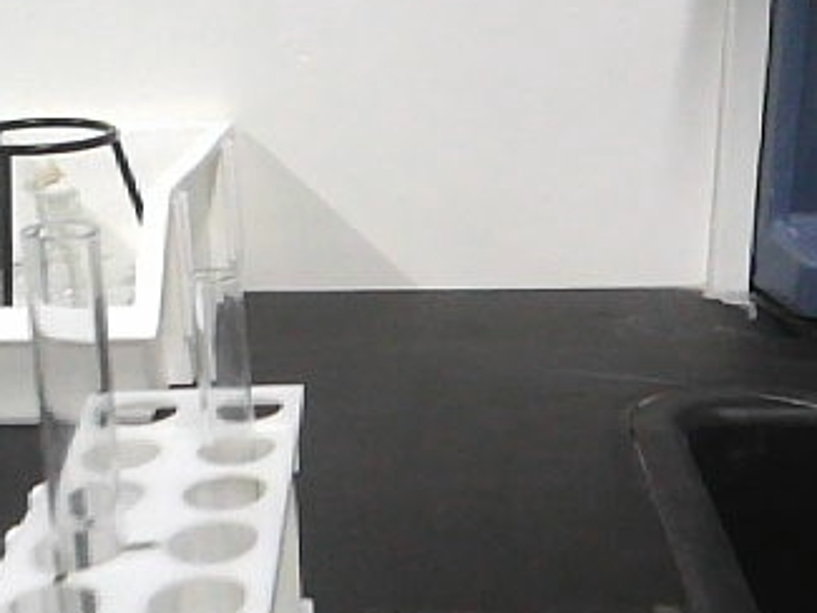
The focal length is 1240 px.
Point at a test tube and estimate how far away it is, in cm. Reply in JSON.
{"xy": [61, 247], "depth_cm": 28.9}
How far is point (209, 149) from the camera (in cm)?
71.8
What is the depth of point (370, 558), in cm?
50.8
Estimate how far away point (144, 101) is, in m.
0.779
